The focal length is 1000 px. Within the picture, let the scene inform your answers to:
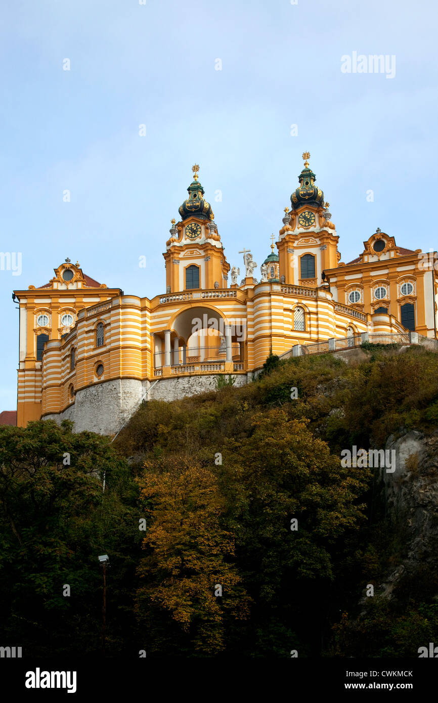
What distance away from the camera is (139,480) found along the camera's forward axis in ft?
148

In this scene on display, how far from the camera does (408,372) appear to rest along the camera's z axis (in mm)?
44531

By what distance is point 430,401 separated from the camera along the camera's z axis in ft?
139

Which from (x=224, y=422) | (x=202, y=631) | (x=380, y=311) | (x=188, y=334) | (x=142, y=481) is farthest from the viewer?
(x=380, y=311)

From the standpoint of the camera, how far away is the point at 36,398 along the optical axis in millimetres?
74438

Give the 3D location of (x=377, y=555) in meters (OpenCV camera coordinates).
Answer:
(6.08, 7.83, 38.34)

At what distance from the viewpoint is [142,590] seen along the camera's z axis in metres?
38.6

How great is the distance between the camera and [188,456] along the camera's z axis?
47.5 meters

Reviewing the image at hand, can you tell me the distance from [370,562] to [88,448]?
513 inches

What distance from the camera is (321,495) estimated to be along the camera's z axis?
38.7m

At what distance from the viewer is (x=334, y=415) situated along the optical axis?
47656 millimetres

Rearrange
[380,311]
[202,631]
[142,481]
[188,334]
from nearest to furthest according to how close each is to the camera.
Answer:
[202,631] < [142,481] < [188,334] < [380,311]

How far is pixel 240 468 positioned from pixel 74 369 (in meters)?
27.3

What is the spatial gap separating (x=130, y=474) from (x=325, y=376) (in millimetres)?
11308

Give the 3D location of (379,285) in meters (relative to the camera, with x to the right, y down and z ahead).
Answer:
(12.70, -5.22, 79.06)

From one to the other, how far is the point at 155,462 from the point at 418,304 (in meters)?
35.4

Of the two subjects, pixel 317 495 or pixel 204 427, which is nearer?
pixel 317 495

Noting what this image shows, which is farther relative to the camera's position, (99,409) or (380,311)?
(380,311)

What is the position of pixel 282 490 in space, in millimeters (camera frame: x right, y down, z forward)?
(2520, 5468, 39375)

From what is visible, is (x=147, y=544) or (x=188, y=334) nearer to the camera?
(x=147, y=544)

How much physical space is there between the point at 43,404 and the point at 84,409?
30.8 feet

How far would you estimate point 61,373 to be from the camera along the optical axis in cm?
6881

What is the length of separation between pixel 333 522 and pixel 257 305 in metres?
24.4
